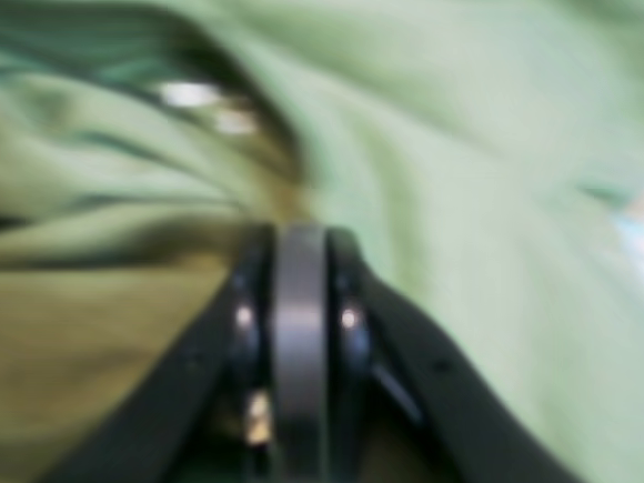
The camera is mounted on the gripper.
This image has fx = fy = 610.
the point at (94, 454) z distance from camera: 2.5 inches
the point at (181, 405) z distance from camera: 2.9 inches
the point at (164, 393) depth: 3.0 inches
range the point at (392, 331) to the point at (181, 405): 1.2 inches
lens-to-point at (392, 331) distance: 3.4 inches
